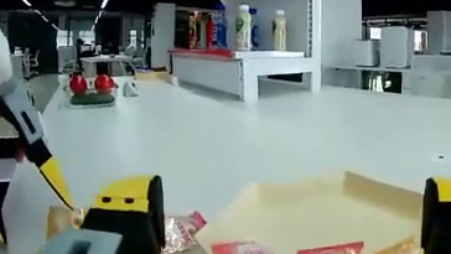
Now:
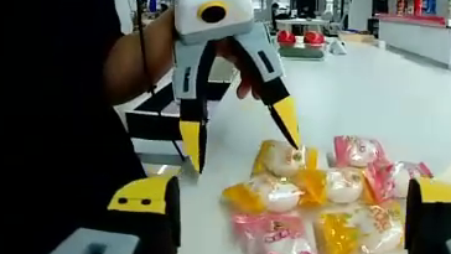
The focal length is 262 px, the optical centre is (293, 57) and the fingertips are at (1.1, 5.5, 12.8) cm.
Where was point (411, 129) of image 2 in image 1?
[191, 174]
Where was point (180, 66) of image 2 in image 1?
out of view
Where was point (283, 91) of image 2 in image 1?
[45, 152]
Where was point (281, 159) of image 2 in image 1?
[66, 223]
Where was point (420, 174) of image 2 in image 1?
[193, 225]
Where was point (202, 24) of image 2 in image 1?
out of view
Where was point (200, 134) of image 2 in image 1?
out of view
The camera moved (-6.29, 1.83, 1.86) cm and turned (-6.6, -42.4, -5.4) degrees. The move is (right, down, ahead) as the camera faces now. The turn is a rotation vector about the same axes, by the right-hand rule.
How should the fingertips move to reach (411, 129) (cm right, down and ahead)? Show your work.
Match in image 1: (191, 174)
Lens distortion: too large to triangulate
Depth ≈ 33.3 cm
Right of the camera ≈ 16.8 cm
Down from the camera ≈ 10.2 cm
From the fingertips = (right, down, depth) − fingertips = (16.8, 10.2, 33.3) − (1.1, 5.5, 12.8) = (15.7, 4.7, 20.5) cm
If I closed now, would that point be between the fingertips? no
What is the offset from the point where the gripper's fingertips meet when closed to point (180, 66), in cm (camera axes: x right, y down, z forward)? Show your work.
Match in image 1: out of view, so can't triangulate
Depth ≈ 24.2 cm
Right of the camera ≈ -11.2 cm
Down from the camera ≈ 0.9 cm
From the fingertips = (right, down, depth) − fingertips = (-11.2, 0.9, 24.2) − (1.1, 5.5, 12.8) = (-12.3, -4.6, 11.4) cm
If I closed now, would that point be between the fingertips? no
